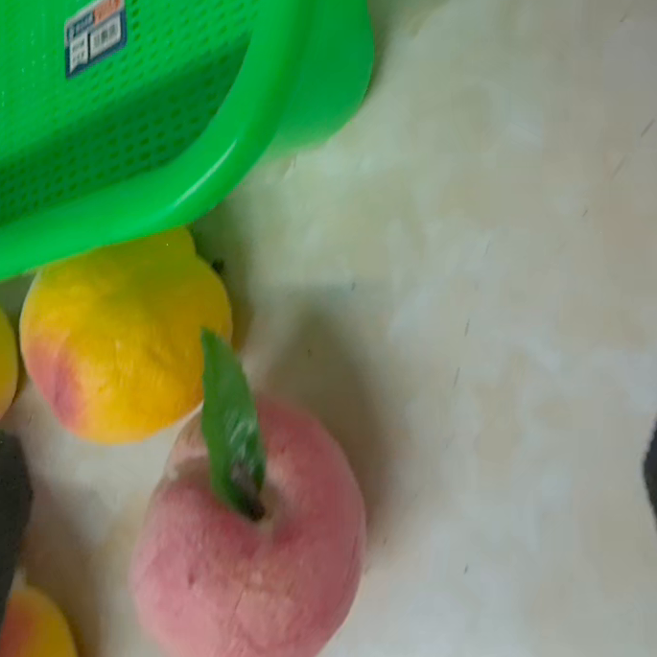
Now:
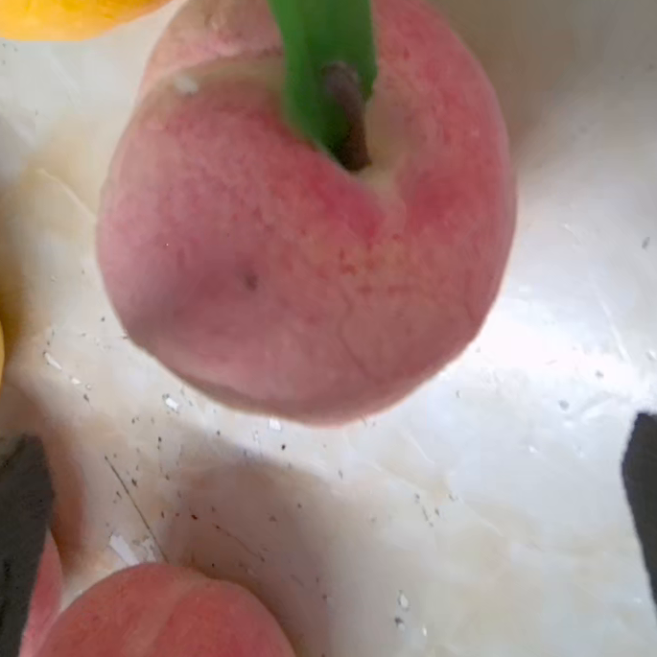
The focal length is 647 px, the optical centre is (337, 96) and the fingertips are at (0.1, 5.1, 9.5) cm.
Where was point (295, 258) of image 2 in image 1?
[212, 568]
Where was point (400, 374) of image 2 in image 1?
[275, 646]
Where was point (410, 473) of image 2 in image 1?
out of view
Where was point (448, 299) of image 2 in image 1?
[298, 596]
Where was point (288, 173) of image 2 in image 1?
[213, 521]
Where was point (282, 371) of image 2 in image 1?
[207, 640]
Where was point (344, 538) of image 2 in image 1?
out of view
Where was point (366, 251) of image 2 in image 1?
[248, 564]
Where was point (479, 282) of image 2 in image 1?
[320, 586]
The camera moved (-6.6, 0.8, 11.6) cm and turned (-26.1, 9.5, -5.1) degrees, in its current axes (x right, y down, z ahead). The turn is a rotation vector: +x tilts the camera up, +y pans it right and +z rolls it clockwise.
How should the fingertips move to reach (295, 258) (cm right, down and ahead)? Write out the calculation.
In image 1: (212, 568)
Lens distortion: small
With the camera's turn undone = (212, 568) rotated by (26.1, -9.5, 5.1) degrees = (104, 206)
Disparity in x = 104 - 295 = -191 px
Pixels from centre = 104 - 337 = -233 px
Depth = (focal length · move right - pixels from centre · move ahead) / disparity = (647 · (-6.6) - (-233) · 11.6) / (-191) = (-4270.2 - (-2702.8)) / (-191) = -1567.4 / (-191) = 8.2 cm
Right of the camera ≈ -0.5 cm
Down from the camera ≈ 1.9 cm
From the fingertips = (right, down, depth) - fingertips = (-0.5, 1.9, 8.2) - (0.1, 5.1, 9.5) = (-0.6, -3.2, -1.3) cm
Would the fingertips close on that exact spot? no
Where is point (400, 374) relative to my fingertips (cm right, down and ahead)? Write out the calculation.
In image 1: (275, 646)
Lens distortion: small
With the camera's turn undone = (275, 646) rotated by (26.1, -9.5, 5.1) degrees = (160, 259)
Disparity in x = 160 - 400 = -240 px
Pixels from centre = 160 - 337 = -177 px
Depth = (focal length · move right - pixels from centre · move ahead) / disparity = (647 · (-6.6) - (-177) · 11.6) / (-240) = (-4270.2 - (-2053.2)) / (-240) = -2217 / (-240) = 9.2 cm
Right of the camera ≈ 0.9 cm
Down from the camera ≈ 3.7 cm
From the fingertips = (right, down, depth) - fingertips = (0.9, 3.7, 9.2) - (0.1, 5.1, 9.5) = (0.8, -1.4, -0.3) cm
Would the fingertips close on that exact spot? maybe
